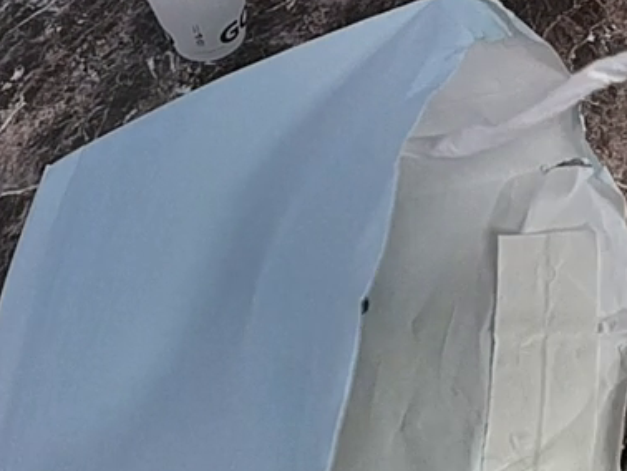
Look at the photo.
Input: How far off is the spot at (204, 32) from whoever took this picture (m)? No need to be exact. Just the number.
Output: 0.39
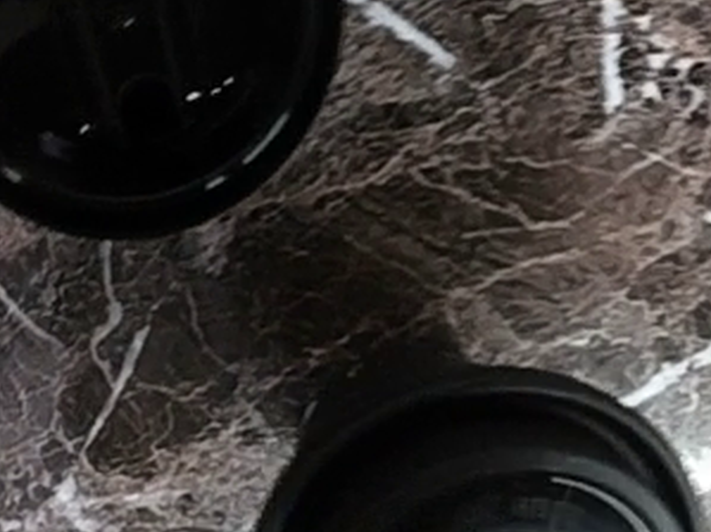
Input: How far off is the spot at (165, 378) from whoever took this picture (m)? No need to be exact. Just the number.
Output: 0.24
